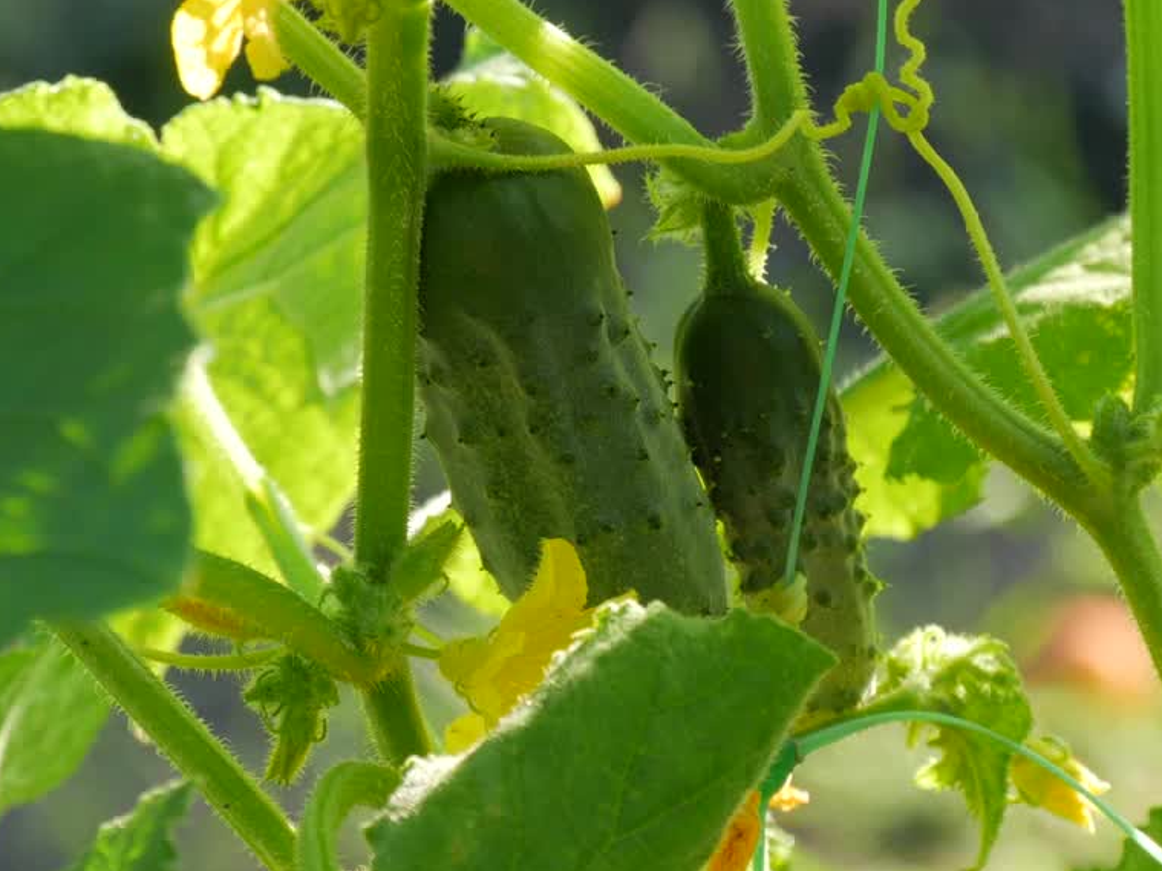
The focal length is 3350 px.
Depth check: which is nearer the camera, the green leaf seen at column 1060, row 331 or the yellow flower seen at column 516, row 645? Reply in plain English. Comparing the green leaf seen at column 1060, row 331 and the yellow flower seen at column 516, row 645, the smaller distance from the camera belongs to the yellow flower.
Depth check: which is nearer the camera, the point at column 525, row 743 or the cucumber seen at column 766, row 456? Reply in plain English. Comparing the point at column 525, row 743 and the cucumber seen at column 766, row 456, the smaller distance from the camera belongs to the point at column 525, row 743.
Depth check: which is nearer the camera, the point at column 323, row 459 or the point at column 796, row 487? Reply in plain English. Comparing the point at column 323, row 459 and the point at column 796, row 487, the smaller distance from the camera belongs to the point at column 796, row 487.
